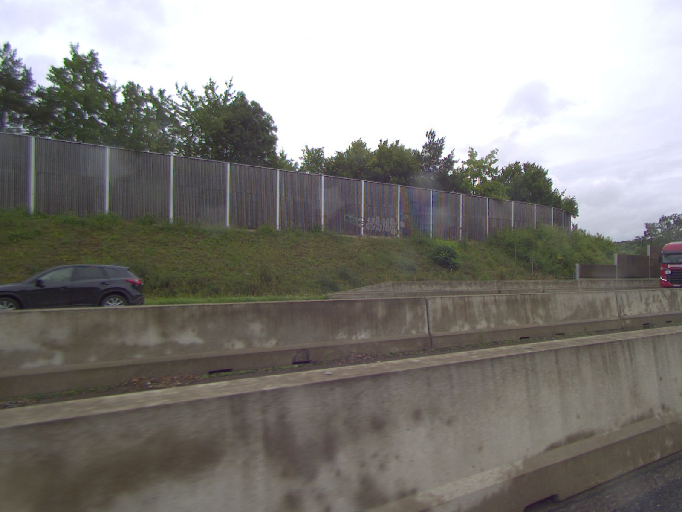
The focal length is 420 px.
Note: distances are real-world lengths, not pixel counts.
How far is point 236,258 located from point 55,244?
10.0 metres

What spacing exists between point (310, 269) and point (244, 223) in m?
7.19

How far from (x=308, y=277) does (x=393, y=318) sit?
71.8 feet

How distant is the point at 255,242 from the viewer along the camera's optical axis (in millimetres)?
30725

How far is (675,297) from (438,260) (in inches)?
981

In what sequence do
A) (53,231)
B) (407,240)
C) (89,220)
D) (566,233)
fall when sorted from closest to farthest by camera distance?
(53,231) < (89,220) < (407,240) < (566,233)

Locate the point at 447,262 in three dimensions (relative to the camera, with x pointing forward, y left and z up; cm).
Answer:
(3590, -922, -55)

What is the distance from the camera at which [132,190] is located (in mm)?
29923

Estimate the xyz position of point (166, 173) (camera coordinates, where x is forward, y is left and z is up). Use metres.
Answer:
(30.91, 12.55, 5.73)

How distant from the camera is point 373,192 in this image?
3898 centimetres

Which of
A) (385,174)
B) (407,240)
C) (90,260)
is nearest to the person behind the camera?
(90,260)

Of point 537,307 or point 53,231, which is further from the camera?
point 53,231

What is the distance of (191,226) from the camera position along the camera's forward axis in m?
30.3

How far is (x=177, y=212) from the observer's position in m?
31.2

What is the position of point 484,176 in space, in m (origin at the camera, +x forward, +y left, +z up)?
(49.93, -17.34, 9.20)

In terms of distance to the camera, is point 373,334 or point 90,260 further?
point 90,260

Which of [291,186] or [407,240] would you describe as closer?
[291,186]

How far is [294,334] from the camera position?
6.12 m

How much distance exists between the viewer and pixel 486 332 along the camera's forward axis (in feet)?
26.1

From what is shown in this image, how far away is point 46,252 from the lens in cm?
2394

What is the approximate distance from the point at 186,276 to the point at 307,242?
1870cm

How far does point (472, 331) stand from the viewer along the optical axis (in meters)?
7.76

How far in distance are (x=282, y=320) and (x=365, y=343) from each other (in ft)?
4.64
